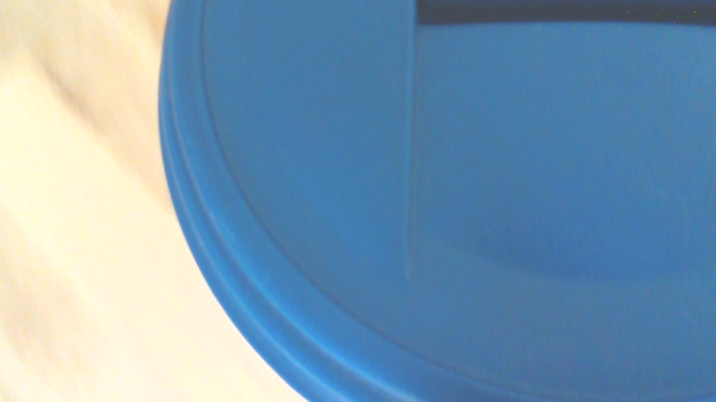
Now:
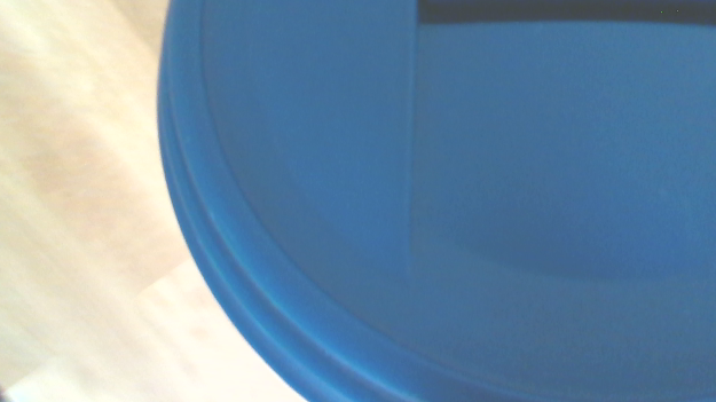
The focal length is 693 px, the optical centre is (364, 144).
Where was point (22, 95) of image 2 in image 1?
out of view
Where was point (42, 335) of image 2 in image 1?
out of view
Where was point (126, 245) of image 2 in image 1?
[96, 376]
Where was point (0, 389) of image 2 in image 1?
out of view
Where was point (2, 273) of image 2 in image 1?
out of view
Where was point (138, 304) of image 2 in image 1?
out of view
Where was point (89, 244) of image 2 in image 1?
[54, 374]
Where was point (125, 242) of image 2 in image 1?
[95, 372]
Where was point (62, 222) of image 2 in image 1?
[22, 349]
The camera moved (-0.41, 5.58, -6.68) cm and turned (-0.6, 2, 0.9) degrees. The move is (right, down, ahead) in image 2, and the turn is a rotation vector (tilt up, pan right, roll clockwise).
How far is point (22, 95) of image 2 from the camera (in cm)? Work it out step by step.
In image 1: out of view, so can't triangulate
Estimated depth ≈ 39.8 cm
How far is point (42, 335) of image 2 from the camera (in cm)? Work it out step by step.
In image 1: out of view, so can't triangulate
Estimated depth ≈ 42.5 cm
